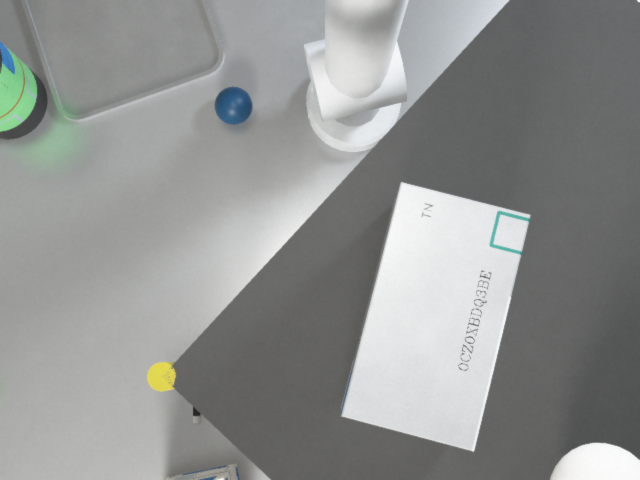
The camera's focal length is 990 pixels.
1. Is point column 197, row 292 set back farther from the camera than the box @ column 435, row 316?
yep
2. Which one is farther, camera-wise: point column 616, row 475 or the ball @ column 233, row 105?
the ball @ column 233, row 105
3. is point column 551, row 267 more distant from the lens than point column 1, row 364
nope
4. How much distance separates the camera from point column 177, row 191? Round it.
around 45 in
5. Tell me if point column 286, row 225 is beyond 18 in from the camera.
yep
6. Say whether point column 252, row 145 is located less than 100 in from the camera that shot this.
yep
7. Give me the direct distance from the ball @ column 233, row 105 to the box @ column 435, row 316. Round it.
around 25 in
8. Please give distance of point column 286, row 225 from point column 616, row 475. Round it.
around 26 in
